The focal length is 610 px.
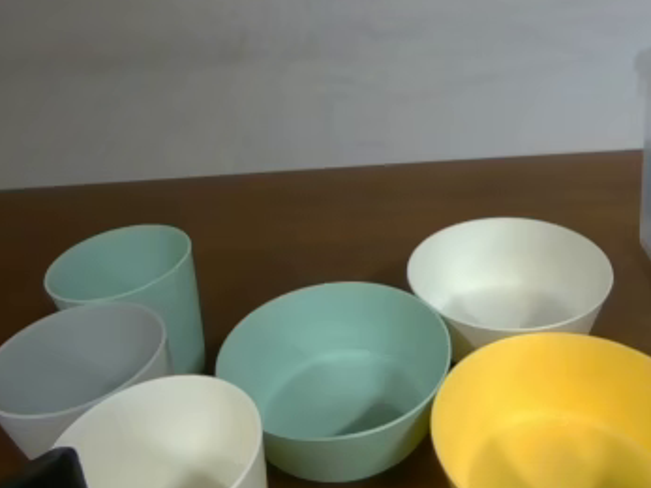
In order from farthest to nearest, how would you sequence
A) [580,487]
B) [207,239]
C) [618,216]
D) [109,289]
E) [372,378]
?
[207,239]
[618,216]
[109,289]
[372,378]
[580,487]

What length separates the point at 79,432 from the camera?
0.236 m

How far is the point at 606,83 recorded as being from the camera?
1.827 ft

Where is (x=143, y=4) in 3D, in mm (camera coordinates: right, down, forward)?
(-164, -217, 578)

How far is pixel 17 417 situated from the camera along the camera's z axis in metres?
0.242

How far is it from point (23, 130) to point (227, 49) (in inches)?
9.23

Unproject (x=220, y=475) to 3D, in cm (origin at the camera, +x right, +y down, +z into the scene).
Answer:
(-4.5, 10.0, 26.5)

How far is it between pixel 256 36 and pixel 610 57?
0.330 meters

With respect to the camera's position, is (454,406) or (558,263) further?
(558,263)

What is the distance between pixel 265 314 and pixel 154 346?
68 mm

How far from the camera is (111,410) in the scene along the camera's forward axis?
0.244 metres

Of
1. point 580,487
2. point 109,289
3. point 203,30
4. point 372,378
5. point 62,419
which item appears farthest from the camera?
point 203,30

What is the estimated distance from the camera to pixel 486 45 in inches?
21.87

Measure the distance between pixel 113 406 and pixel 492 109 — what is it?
0.460 metres

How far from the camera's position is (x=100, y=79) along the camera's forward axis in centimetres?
61.8

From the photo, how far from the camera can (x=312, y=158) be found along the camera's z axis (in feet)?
2.069

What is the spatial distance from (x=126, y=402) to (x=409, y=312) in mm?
156

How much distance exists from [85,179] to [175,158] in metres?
0.104

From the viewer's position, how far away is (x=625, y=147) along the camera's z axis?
23.01 inches

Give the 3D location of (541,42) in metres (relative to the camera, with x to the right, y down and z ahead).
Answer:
(0.199, -0.186, 0.547)

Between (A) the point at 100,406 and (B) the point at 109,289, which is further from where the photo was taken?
(B) the point at 109,289

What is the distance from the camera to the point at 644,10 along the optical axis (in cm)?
52.3

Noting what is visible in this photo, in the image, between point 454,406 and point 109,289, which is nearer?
point 454,406
